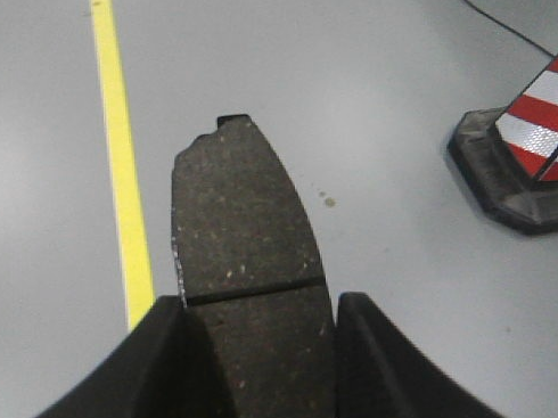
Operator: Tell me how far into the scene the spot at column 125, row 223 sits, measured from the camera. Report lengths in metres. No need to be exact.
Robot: The camera is 1.17 m from the spot at column 125, row 223.
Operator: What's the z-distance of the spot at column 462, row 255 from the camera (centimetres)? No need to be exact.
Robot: It's about 125 cm away.
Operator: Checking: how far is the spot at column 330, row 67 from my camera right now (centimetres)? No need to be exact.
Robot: Roughly 155 cm from the viewpoint.
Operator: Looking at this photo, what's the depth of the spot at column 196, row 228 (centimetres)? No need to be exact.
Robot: Estimated at 13 cm.
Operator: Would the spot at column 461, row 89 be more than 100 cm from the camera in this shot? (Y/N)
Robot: Y
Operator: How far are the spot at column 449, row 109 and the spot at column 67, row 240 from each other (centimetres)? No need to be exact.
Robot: Estimated: 102 cm.
